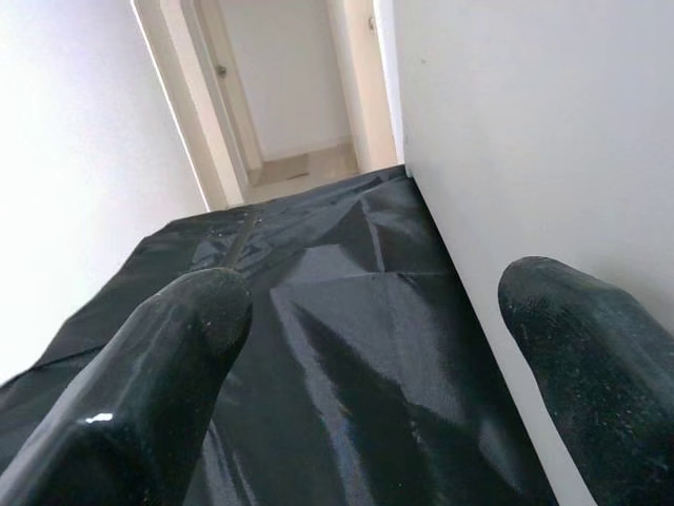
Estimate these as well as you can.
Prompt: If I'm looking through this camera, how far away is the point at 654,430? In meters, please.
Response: about 0.06m

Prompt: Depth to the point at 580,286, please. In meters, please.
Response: about 0.08m

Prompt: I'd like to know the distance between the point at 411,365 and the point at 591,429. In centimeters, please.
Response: about 15cm

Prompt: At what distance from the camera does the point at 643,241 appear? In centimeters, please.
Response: about 9cm

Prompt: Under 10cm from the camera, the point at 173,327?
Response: yes

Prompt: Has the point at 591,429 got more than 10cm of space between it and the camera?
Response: no

